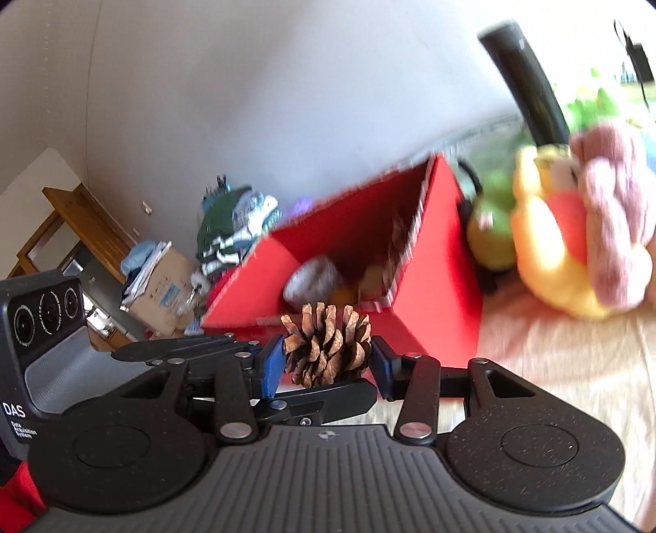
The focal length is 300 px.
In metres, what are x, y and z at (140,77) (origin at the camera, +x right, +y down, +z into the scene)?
(-0.731, -0.731, 0.847)

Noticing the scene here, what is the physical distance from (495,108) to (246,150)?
76.4cm

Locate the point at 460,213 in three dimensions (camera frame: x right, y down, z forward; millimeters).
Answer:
(118, -47, 255)

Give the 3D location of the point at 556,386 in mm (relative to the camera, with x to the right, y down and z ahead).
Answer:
(169, 89, 167)

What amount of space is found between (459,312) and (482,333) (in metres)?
0.051

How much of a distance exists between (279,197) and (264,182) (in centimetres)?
7.7

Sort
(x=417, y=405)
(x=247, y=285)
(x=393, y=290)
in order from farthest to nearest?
(x=247, y=285) → (x=393, y=290) → (x=417, y=405)

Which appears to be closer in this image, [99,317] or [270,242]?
[270,242]

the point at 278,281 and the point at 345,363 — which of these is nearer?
the point at 345,363

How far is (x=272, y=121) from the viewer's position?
0.812 m

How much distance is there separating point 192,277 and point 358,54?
3.147ft

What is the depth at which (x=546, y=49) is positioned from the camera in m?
0.357

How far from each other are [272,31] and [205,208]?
0.824m

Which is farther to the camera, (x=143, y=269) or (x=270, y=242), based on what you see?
(x=143, y=269)

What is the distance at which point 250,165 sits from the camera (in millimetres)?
994

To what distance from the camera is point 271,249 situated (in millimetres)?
469

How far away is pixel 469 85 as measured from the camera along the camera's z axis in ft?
1.666

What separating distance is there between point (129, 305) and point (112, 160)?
959 millimetres

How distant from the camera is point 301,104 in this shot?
2.396ft

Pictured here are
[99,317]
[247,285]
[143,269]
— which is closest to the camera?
[247,285]

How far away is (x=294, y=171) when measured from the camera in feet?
3.044

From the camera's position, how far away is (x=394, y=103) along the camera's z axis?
623 millimetres

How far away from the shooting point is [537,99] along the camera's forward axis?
0.881 feet
